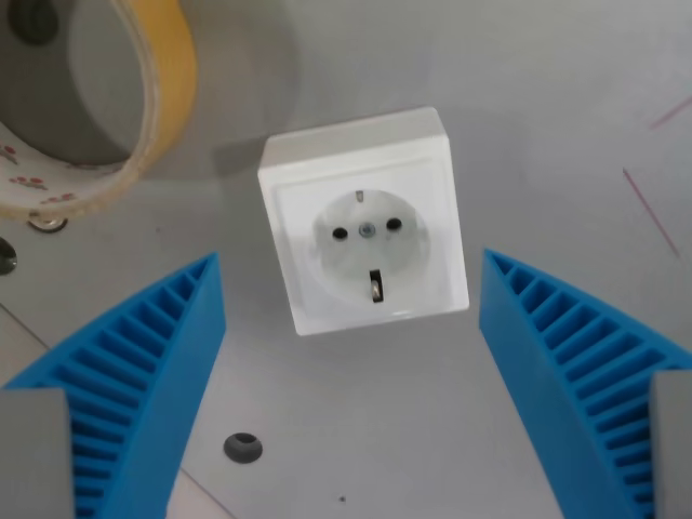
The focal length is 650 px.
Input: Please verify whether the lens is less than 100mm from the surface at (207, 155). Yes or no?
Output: no
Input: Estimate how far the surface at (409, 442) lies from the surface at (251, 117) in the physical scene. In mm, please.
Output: 163mm
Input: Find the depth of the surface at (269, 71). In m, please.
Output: 0.237m
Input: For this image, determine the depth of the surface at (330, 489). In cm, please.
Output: 31.6cm
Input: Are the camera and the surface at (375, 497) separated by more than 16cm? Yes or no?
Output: yes
